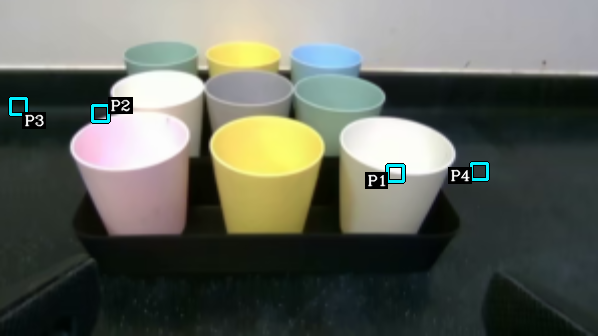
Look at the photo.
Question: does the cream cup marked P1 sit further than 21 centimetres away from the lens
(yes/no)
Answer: yes

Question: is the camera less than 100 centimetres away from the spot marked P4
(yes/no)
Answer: yes

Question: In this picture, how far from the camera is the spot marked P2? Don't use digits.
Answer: fifty-one centimetres

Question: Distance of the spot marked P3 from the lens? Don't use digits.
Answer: fifty-one centimetres

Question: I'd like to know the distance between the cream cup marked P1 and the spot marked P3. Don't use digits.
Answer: fifty-one centimetres

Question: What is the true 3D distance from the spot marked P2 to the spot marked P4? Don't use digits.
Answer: forty-six centimetres

